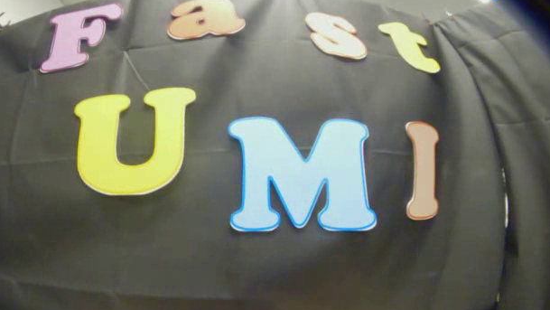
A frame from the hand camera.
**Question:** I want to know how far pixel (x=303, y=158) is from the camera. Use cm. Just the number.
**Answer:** 76.2

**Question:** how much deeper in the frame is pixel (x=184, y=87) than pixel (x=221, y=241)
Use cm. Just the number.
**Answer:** 12.1

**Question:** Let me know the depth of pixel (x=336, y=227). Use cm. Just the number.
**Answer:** 71.6

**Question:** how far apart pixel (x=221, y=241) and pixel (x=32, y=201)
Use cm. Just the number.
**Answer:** 56.0

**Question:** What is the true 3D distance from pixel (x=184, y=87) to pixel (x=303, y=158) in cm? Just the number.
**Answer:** 39.3

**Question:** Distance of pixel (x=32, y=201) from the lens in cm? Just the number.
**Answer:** 59.0

